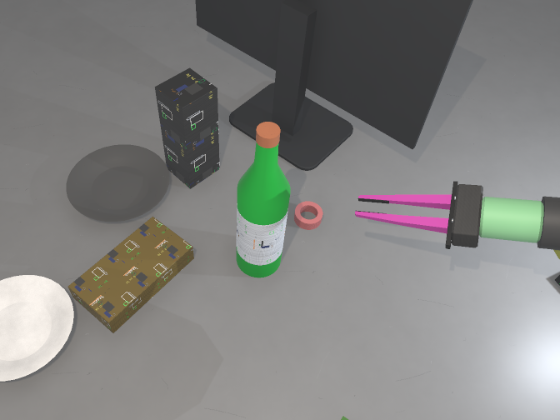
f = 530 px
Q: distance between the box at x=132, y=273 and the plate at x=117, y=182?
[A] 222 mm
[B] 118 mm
A
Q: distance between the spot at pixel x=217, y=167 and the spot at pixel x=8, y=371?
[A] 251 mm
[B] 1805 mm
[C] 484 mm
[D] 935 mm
C
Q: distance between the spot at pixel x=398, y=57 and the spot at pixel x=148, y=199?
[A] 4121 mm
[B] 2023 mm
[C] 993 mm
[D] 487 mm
D
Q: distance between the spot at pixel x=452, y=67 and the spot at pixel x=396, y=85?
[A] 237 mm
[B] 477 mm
B
